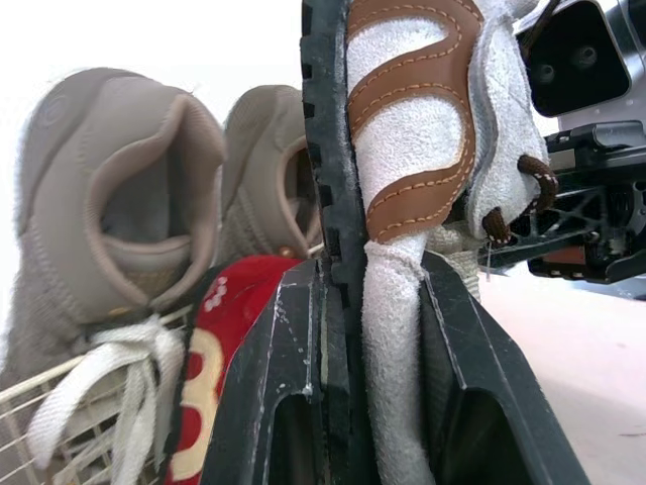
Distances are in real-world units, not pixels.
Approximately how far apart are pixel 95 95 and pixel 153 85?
0.070 feet

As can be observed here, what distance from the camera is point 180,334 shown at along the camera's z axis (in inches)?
6.98

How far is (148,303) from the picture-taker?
172mm

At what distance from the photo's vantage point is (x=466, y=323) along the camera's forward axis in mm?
65

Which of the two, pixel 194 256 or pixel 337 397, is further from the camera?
pixel 194 256

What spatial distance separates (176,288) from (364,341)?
0.130 m

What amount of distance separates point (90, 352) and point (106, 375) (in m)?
0.013

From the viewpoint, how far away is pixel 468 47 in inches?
3.35

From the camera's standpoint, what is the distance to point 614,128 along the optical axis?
0.433 feet

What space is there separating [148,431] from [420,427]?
148 millimetres

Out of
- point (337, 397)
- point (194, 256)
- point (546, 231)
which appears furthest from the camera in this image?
point (194, 256)

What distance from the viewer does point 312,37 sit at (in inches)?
3.60

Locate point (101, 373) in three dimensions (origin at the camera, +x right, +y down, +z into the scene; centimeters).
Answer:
(-9.0, 5.2, 15.5)

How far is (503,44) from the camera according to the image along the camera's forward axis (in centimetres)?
9.0

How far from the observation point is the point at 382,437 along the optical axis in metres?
0.069

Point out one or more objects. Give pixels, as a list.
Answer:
- tan shoes (130, 202)

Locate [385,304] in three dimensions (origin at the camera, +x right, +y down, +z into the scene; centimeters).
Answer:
(1.0, 1.1, 7.2)
